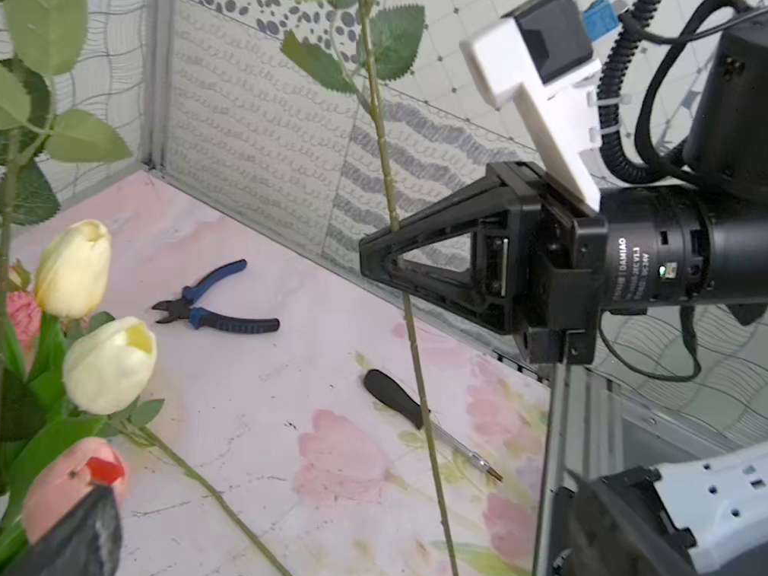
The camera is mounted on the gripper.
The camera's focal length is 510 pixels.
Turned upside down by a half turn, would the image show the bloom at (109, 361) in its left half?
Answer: No.
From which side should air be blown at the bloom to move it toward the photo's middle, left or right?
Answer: Left.
